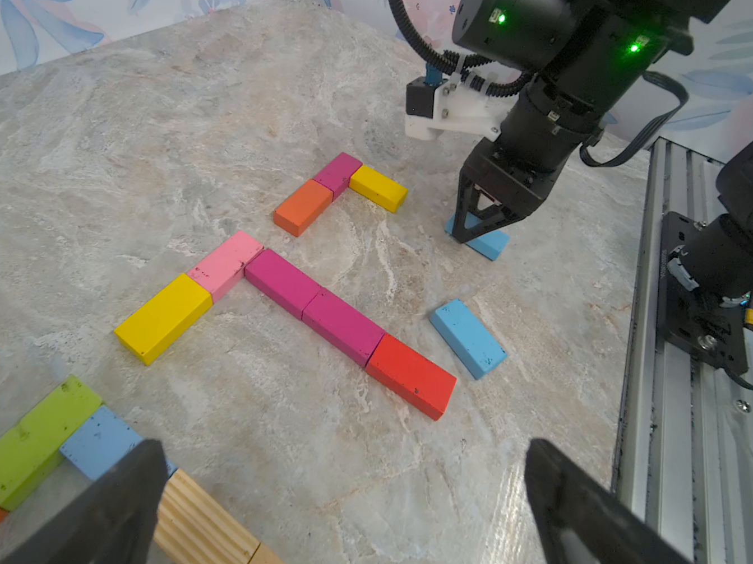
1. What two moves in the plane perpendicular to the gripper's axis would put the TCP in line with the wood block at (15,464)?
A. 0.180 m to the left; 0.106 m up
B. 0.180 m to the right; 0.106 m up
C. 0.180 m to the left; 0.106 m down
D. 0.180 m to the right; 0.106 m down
C
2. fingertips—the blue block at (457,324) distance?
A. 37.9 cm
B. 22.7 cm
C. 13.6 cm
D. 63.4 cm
B
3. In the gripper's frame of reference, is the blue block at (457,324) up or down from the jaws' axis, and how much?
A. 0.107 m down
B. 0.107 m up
A
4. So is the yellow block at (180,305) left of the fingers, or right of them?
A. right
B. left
B
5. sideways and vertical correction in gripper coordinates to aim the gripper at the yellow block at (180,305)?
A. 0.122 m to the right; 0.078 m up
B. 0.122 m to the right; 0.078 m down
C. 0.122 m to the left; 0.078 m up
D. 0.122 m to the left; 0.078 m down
D
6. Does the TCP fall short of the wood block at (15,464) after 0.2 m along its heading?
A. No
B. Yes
A
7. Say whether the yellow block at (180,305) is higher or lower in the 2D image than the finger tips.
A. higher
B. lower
A
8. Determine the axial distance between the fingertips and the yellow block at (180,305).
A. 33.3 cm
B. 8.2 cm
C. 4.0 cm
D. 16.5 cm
D
